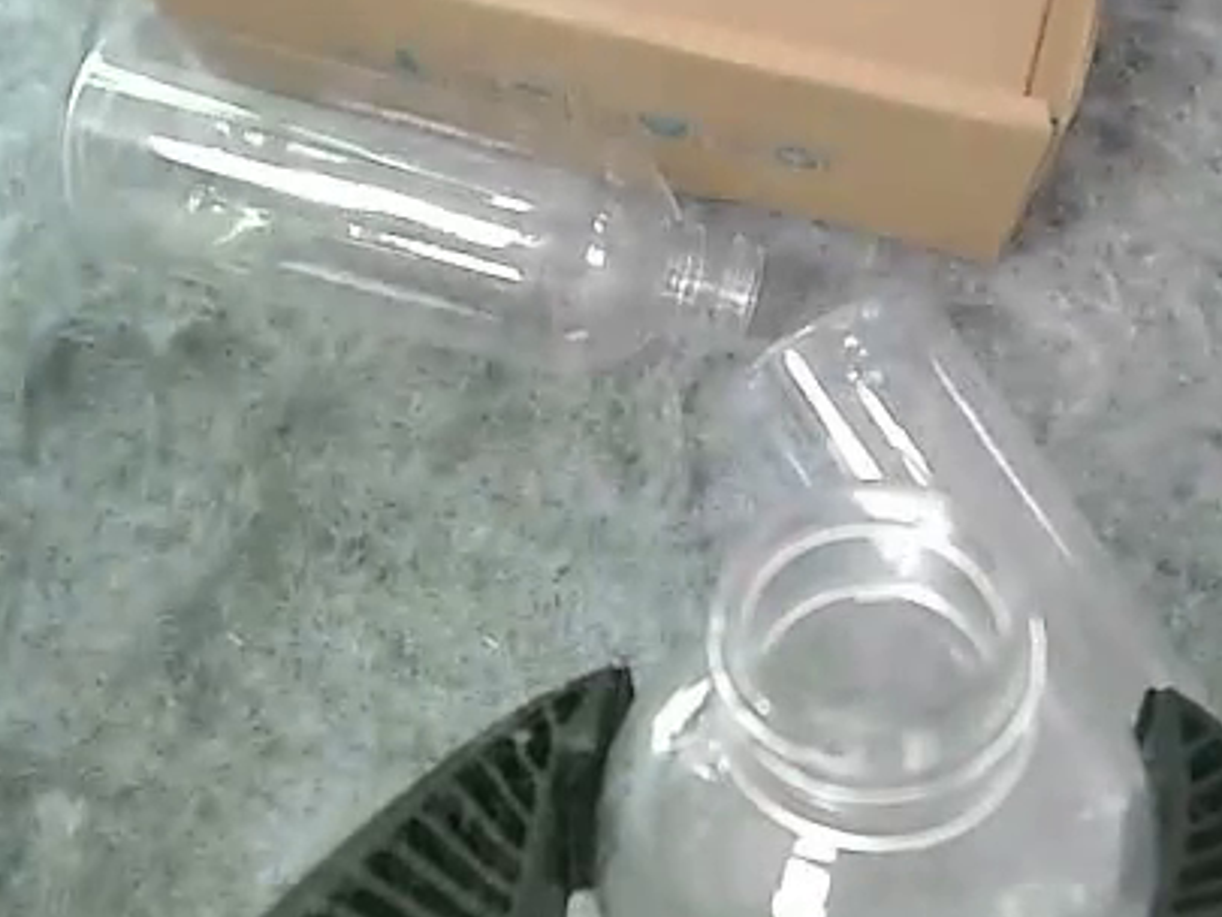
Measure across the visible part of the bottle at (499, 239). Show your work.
Physical span ≈ 12.4 cm
Endpoints: (69, 116), (751, 311)
Apparent span = √((751 - 69)² + (311 - 116)²) = 709 px
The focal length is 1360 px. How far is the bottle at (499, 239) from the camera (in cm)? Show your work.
Distance from the camera = focal length · physical span / apparent span = 1360 · 12.4 / 709 = 23.8 cm
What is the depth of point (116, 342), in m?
0.26
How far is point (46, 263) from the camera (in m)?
0.26
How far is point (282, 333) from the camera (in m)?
0.26
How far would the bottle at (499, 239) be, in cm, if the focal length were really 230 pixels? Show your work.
Distance from the camera = focal length · physical span / apparent span = 230 · 12.4 / 709 = 4.0 cm
